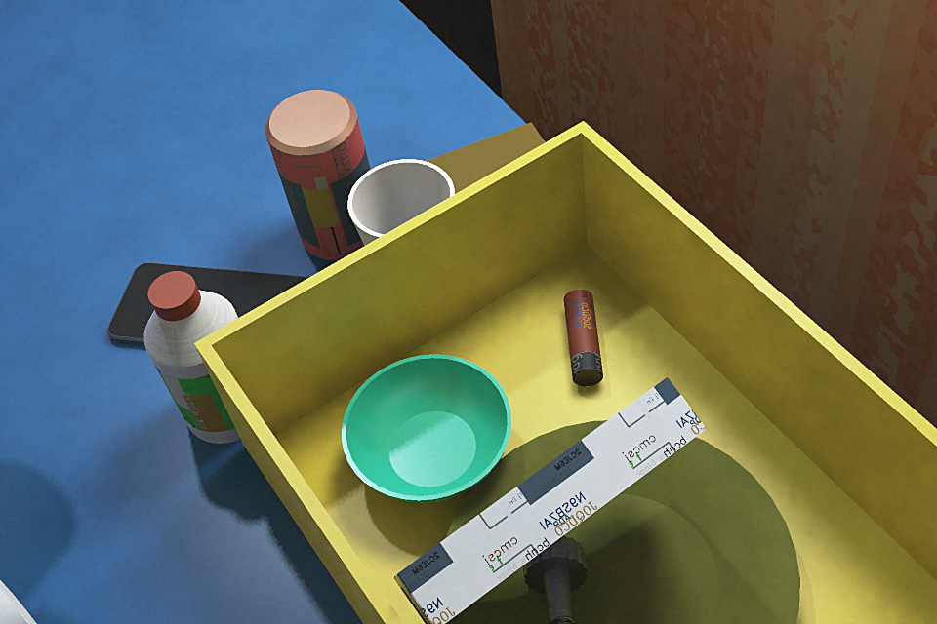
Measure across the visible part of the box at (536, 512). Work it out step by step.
True size ~ 18.0 cm
Endpoints: (412, 604), (687, 403)
Apparent size = sqrt((687 - 412)**2 + (604 - 403)**2) = 341 px
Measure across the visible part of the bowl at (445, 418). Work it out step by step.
True size ~ 11.0 cm
Endpoints: (351, 466), (502, 391)
Apparent size = sqrt((502 - 351)**2 + (466 - 391)**2) = 169 px
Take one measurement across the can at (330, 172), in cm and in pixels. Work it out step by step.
True size ~ 6.4 cm
Endpoints: (284, 188), (368, 160)
Apparent size = sqrt((368 - 284)**2 + (188 - 160)**2) = 89 px
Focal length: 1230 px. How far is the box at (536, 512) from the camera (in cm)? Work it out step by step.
Distance = focal length * true size / apparent size = 1230 * 18.0 / 341 = 64.9 cm
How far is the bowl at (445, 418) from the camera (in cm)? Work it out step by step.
Distance = focal length * true size / apparent size = 1230 * 11.0 / 169 = 80.1 cm
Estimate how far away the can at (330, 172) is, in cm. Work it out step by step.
Distance = focal length * true size / apparent size = 1230 * 6.4 / 89 = 88.4 cm
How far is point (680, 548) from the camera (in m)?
0.758
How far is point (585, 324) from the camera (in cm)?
85.1
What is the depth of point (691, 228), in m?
0.767
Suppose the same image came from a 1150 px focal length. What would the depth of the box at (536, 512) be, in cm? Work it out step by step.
Distance = focal length * true size / apparent size = 1150 * 18.0 / 341 = 60.7 cm
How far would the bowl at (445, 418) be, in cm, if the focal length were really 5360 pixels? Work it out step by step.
Distance = focal length * true size / apparent size = 5360 * 11.0 / 169 = 348.9 cm
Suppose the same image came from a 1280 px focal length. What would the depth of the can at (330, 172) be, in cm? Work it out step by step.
Distance = focal length * true size / apparent size = 1280 * 6.4 / 89 = 92.0 cm
